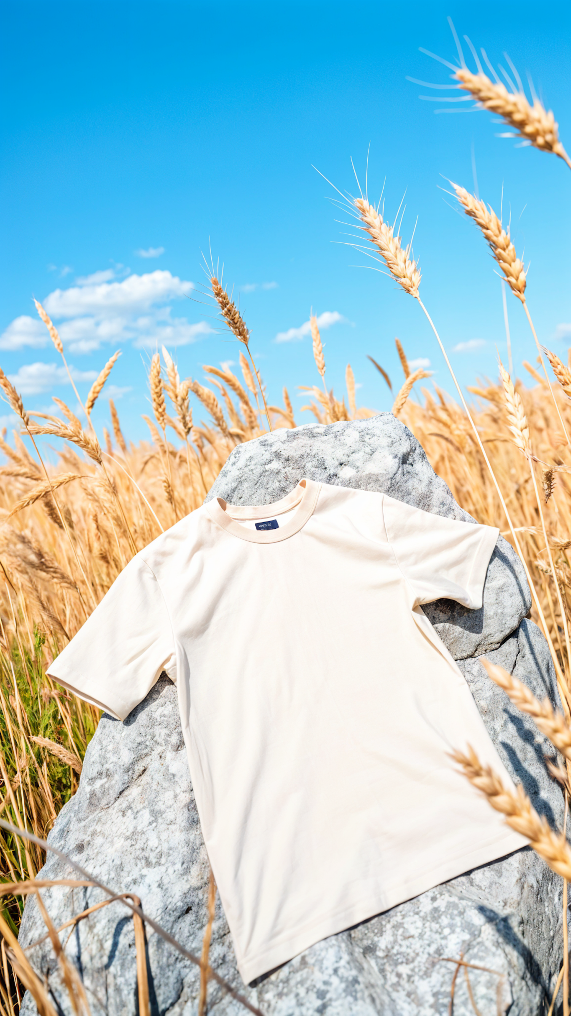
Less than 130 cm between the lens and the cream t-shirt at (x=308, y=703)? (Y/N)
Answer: Y.
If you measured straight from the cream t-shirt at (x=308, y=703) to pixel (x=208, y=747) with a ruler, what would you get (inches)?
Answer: 5.9 in.
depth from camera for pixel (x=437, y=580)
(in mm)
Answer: 975 mm.
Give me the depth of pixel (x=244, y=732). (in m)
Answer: 0.886 m.
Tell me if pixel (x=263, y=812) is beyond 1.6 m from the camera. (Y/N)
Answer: N.
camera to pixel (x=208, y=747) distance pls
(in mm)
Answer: 875 mm.
